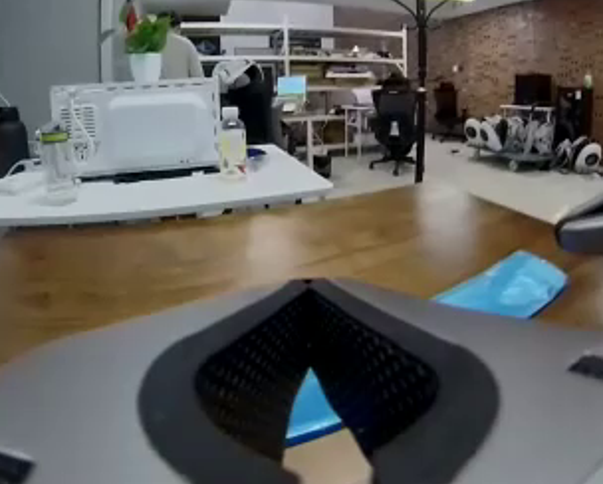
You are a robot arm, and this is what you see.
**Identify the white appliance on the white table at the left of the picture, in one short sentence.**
It looks like a microwave oven seen from behind.

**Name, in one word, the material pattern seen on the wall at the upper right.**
Brick

**Give the 3D distance separating pixel x=467, y=169 and the spot at x=510, y=284.**
The spot at x=510, y=284 lies at a distance from pixel x=467, y=169 of about 340.1 centimetres.

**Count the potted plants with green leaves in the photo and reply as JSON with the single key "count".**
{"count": 1}

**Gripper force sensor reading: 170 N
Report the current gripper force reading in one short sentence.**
The gripper force reading is 170 N.

